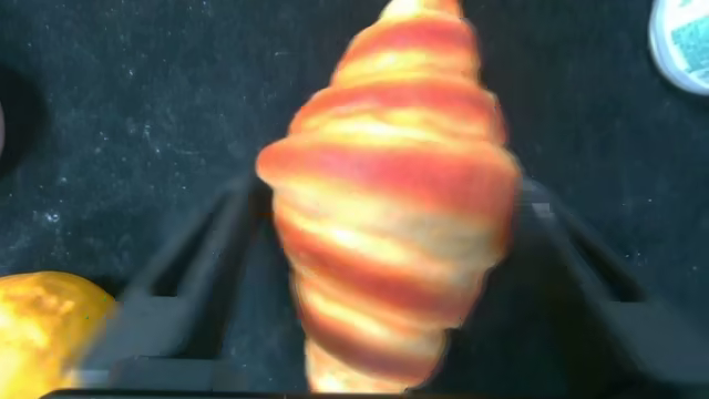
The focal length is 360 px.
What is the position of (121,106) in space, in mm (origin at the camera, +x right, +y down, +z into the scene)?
(-86, -36, 133)

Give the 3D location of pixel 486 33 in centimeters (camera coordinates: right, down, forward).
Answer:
(4.8, -6.1, 12.8)

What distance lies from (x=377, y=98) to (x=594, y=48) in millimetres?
92

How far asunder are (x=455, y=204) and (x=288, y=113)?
0.244ft

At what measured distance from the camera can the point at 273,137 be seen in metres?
0.133

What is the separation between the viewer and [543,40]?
0.419 feet

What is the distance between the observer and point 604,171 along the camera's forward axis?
0.131 m

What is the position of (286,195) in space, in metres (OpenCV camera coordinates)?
(-0.018, -0.002, 0.097)

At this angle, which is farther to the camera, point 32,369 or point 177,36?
point 177,36

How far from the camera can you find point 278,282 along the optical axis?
0.137 meters

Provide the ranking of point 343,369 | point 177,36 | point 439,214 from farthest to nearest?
point 177,36, point 343,369, point 439,214

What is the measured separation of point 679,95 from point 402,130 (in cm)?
11.4

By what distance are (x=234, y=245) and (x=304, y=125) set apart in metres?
0.039

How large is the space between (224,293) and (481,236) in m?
0.066

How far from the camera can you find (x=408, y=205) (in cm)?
8.4

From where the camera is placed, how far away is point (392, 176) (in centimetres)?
8.4

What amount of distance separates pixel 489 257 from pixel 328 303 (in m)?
0.045

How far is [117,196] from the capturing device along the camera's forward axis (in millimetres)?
136

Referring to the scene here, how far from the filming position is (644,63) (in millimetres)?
128

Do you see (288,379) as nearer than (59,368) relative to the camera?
No

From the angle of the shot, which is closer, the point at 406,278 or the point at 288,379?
the point at 406,278

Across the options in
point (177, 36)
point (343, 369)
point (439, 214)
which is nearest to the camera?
point (439, 214)

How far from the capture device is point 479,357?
0.456 feet
